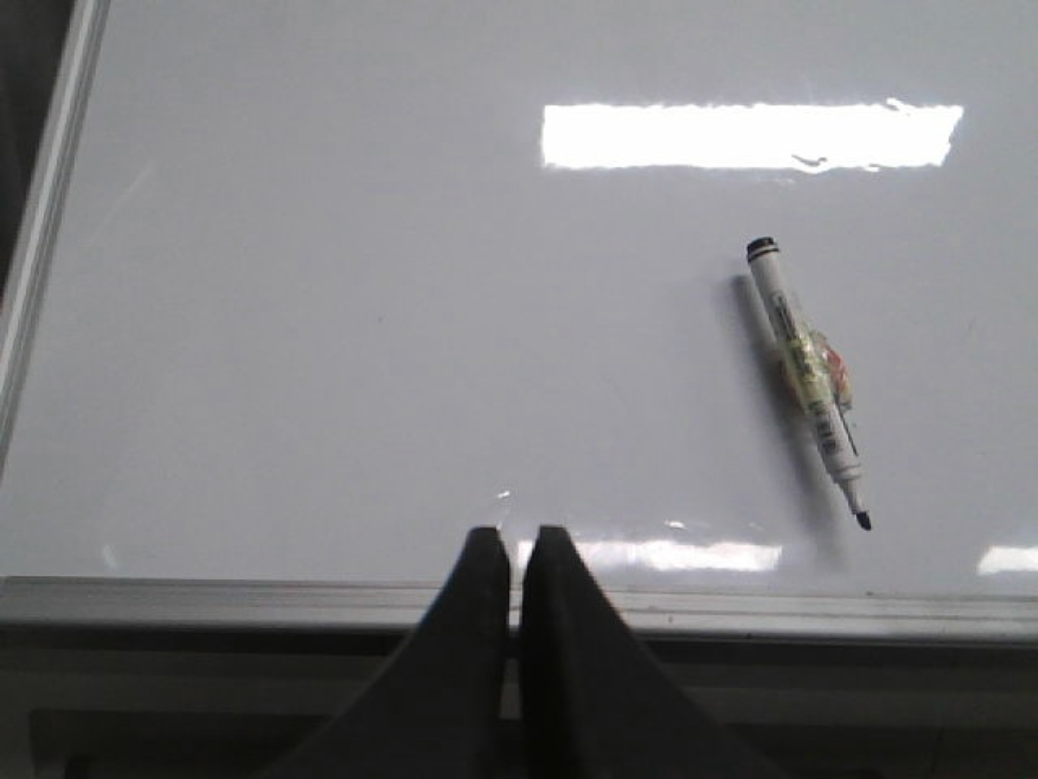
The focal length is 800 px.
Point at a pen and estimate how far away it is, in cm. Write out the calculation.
Position in the image: (805, 364)
Opposite edges: (755, 241), (870, 524)
Size in the image = √((870 - 755)² + (524 - 241)²) = 305 px
Actual size ≈ 13.7 cm
Depth = focal length · actual size / size in the image = 800 · 13.7 / 305 = 35.9 cm
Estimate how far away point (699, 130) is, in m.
0.422
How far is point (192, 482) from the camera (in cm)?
34.5
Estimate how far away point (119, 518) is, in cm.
33.8
